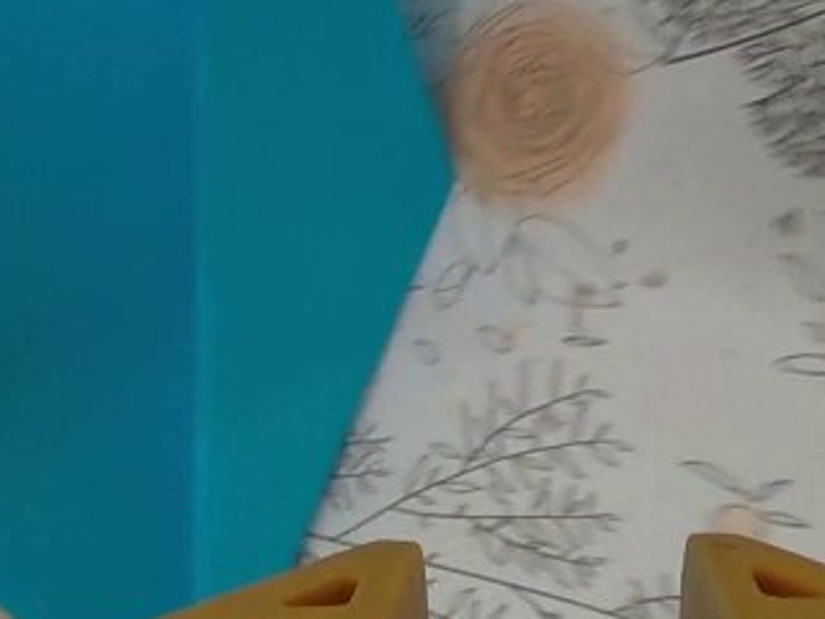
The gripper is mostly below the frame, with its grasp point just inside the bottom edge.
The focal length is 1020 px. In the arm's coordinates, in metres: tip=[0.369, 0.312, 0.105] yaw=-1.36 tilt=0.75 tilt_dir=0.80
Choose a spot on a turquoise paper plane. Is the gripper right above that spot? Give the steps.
Turquoise paper plane: pixel (86, 168)
Where the gripper would land: (795, 486)
Error right in the picture ≈ -0.120 m
Error up in the picture ≈ 0.057 m
Picture right, in the arm's axes = (cos(yaw), sin(yaw)) = (cos(-1.36), sin(-1.36)) = (0.209, -0.978)
Picture up, in the arm's axes = (-sin(yaw), cos(yaw)) = (0.978, 0.209)
Move = error right × picture right + error up × picture up = -0.120 × (0.209, -0.978) + 0.057 × (0.978, 0.209) = (0.031, 0.129) m
Goal = tip + move = (0.369, 0.312) + (0.031, 0.129) = (0.400, 0.441) m
Length of the move = √(0.031² + 0.129²) = 0.133 m
Lined up (within 0.02 m)? 0.133 ≥ 0.02, so no
